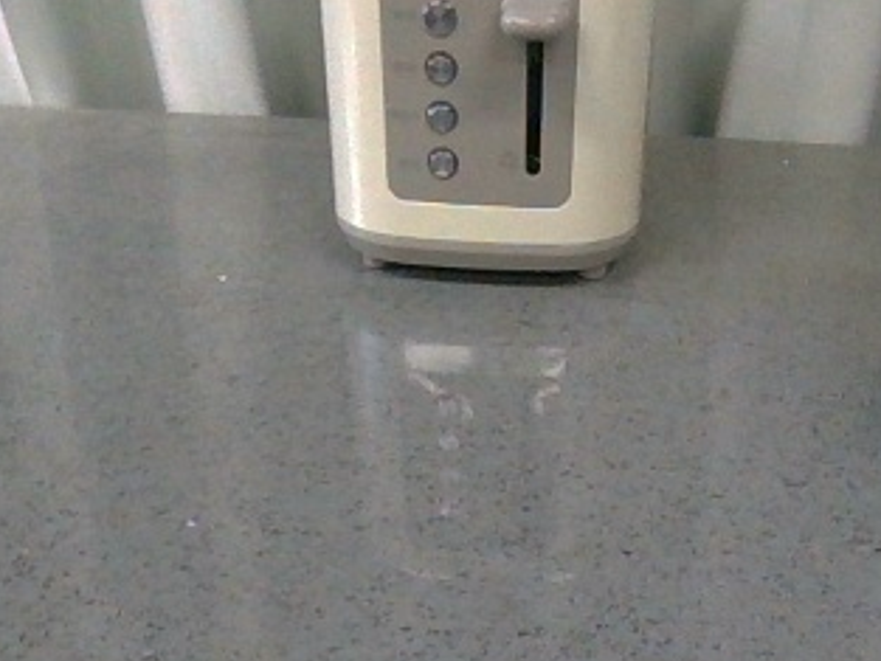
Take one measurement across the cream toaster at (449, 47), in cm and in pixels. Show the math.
Physical span ≈ 14.1 cm
Endpoints: (325, 41), (648, 58)
Span in the image = √((648 − 325)² + (58 − 41)²) = 323 px
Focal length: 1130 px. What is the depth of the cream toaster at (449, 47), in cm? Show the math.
Depth = focal length × physical span / span in the image = 1130 × 14.1 / 323 = 49.3 cm
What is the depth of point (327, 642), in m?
0.324
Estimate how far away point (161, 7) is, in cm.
74.7
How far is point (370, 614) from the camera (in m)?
0.336
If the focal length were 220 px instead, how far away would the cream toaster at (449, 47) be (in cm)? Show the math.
Depth = focal length × physical span / span in the image = 220 × 14.1 / 323 = 9.6 cm
